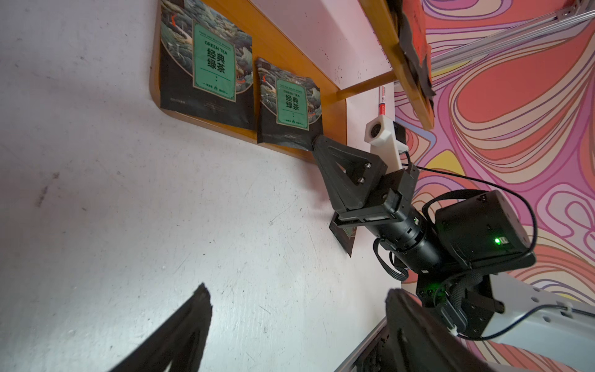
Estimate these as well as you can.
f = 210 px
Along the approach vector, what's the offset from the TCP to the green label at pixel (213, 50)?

5.4 in

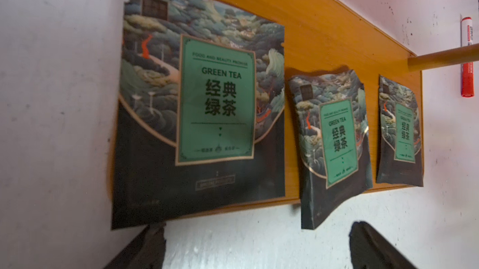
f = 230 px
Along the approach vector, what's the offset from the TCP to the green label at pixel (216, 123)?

1.0 in

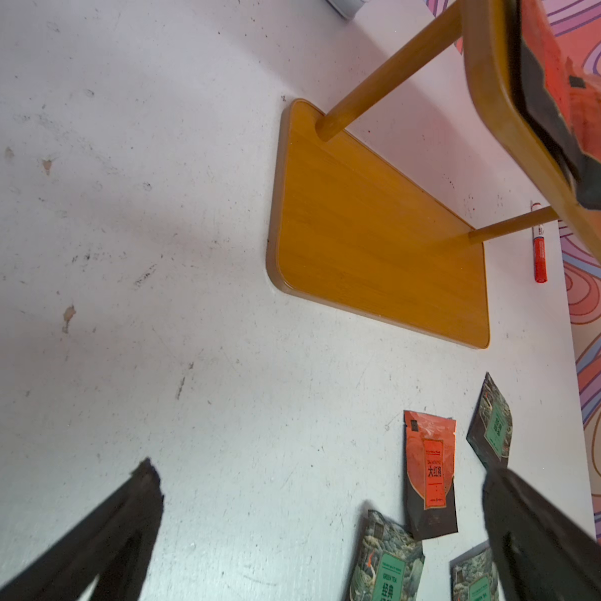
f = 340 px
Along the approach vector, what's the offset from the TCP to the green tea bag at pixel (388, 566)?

2.6 in

